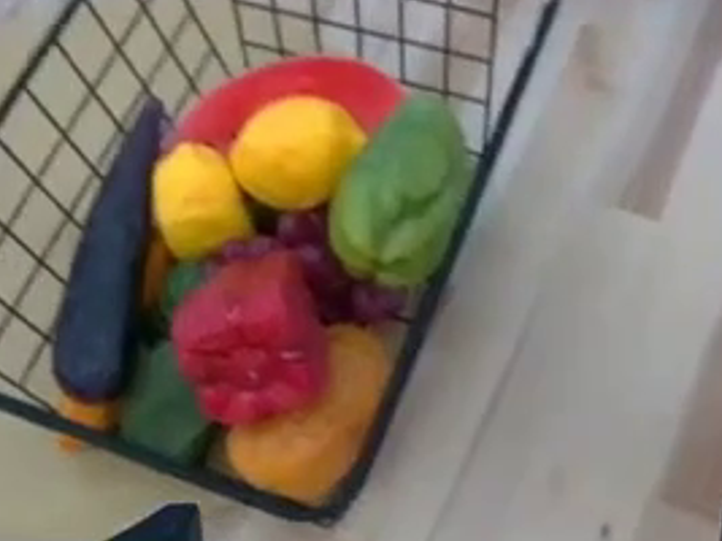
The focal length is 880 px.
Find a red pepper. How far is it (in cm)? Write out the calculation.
Position in the image: (250, 336)
Edge pixels: (224, 265), (274, 416)
Apparent span = sqrt((274 - 224)^2 + (416 - 265)^2) = 159 px
Actual span ≈ 7.0 cm
Distance = focal length * actual span / apparent span = 880 * 7.0 / 159 = 38.7 cm
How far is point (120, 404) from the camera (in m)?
0.427
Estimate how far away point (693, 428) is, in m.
0.446
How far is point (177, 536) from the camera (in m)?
0.095
